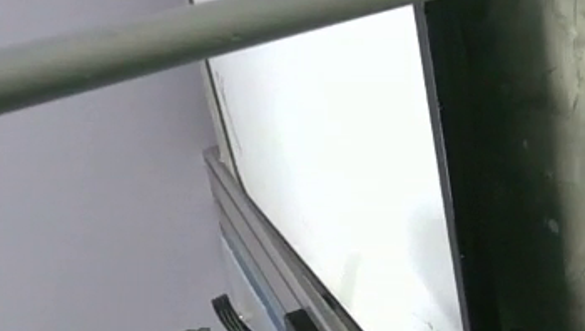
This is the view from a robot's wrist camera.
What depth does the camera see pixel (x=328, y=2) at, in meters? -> 0.088m
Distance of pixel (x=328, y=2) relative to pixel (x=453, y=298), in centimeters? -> 7.4cm
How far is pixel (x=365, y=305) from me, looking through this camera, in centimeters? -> 21.9cm
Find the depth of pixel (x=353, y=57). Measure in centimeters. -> 16.6cm
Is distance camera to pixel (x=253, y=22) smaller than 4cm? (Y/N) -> N
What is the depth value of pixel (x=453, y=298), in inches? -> 5.5in
